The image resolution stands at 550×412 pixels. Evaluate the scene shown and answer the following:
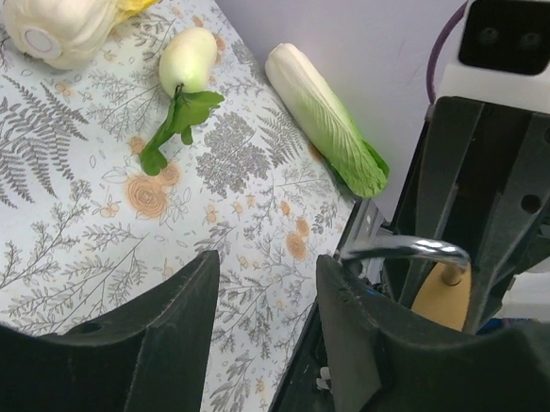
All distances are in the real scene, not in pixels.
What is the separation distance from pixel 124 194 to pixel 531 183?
0.307 metres

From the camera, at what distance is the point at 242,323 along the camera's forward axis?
379 millimetres

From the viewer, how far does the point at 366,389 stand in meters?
0.071

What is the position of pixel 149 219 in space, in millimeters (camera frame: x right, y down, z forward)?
(-119, 13, 348)

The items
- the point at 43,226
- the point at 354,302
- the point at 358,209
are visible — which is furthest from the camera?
the point at 358,209

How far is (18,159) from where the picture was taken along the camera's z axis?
282 millimetres

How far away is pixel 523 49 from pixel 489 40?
1.6cm

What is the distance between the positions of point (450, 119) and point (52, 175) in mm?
290

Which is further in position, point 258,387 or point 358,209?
point 358,209

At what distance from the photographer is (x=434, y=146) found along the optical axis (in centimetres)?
18.6

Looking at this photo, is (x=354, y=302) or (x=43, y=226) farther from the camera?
(x=43, y=226)

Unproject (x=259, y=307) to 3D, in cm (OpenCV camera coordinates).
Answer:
(-1.7, 11.3, 40.6)

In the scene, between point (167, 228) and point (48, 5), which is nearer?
point (48, 5)

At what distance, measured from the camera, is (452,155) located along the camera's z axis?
0.182 meters

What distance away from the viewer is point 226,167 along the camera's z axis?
0.462 meters

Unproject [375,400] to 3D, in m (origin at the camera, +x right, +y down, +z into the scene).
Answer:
(0.018, 0.035, 0.065)

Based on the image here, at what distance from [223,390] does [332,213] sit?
35.3cm

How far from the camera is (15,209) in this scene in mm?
265

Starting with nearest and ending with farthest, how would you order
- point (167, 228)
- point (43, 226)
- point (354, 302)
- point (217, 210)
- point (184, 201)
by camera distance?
point (354, 302) < point (43, 226) < point (167, 228) < point (184, 201) < point (217, 210)

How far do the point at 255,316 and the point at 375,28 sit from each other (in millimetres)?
473

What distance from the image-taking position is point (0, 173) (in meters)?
0.268

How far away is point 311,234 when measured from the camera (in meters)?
0.544

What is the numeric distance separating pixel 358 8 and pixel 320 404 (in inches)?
22.13
